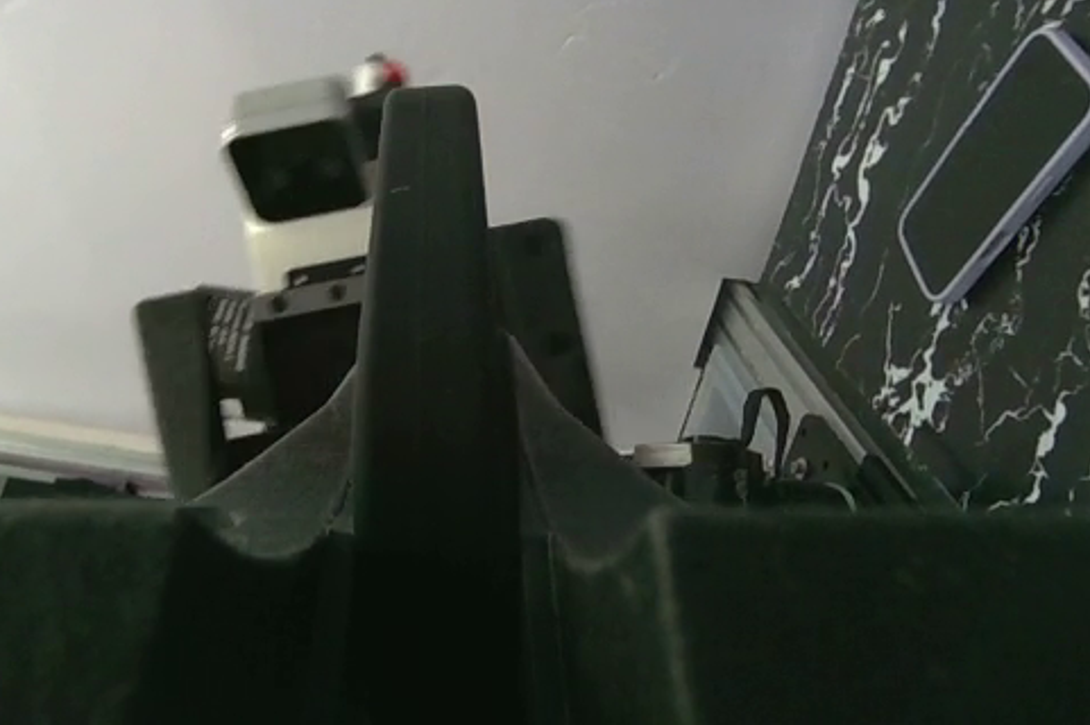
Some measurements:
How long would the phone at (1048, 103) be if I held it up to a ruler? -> 154 millimeters
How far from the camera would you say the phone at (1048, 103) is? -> 448 millimeters
